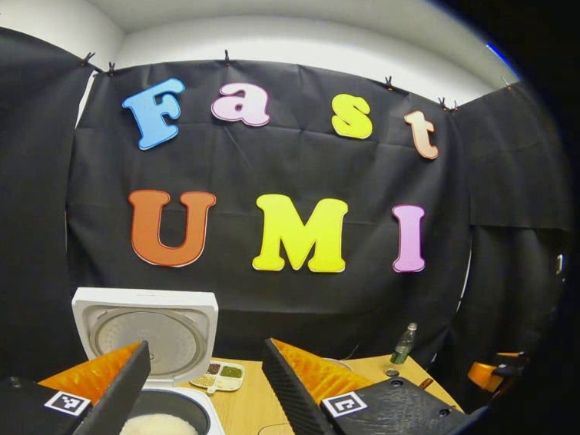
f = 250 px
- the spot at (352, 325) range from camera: 864 mm
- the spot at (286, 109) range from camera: 905 mm
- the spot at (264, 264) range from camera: 840 mm
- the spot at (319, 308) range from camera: 847 mm
